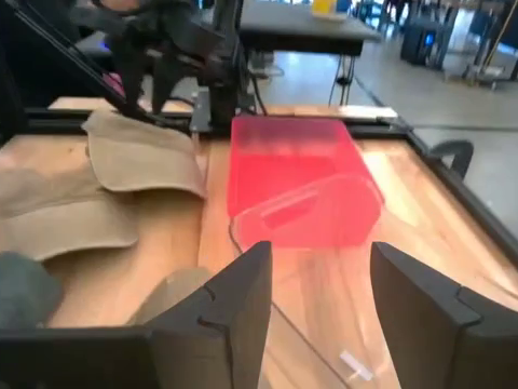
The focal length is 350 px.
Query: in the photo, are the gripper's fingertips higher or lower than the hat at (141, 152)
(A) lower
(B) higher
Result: A
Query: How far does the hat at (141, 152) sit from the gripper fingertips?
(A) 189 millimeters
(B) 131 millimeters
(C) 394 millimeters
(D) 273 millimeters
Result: C
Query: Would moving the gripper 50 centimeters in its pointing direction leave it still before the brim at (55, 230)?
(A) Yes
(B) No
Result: B
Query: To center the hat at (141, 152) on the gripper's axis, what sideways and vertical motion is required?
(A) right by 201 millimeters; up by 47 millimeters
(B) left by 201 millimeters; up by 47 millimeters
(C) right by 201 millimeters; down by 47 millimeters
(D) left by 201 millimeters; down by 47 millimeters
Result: D
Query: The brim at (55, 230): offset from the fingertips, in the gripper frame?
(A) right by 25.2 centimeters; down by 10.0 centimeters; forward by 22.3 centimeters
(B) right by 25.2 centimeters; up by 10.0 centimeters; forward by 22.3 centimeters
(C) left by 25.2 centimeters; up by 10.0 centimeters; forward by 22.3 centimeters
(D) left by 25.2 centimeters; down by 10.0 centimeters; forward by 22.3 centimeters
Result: D
